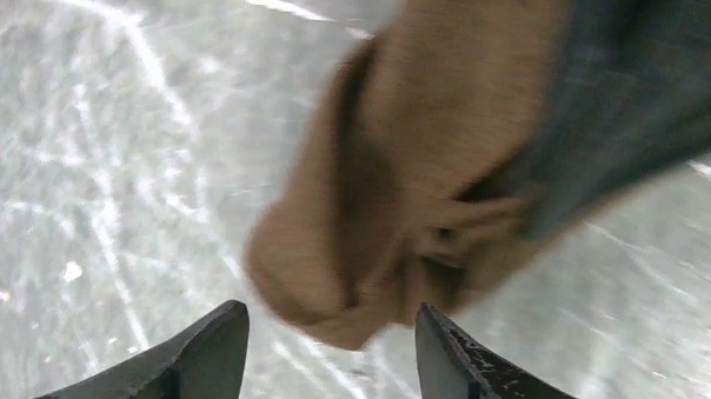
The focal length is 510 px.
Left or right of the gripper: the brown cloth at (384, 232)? Going by the photo, right.
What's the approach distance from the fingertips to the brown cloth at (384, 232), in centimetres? About 5.0 cm, forward only.
